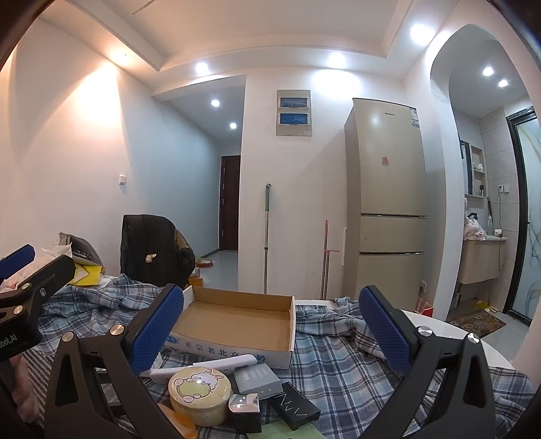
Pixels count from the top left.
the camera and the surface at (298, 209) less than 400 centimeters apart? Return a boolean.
true
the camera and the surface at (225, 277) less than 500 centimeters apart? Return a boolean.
true
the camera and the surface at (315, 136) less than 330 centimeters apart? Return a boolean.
true
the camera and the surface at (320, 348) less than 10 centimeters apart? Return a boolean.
false
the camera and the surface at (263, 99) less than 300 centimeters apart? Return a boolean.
true
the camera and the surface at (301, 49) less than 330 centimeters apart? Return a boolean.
true
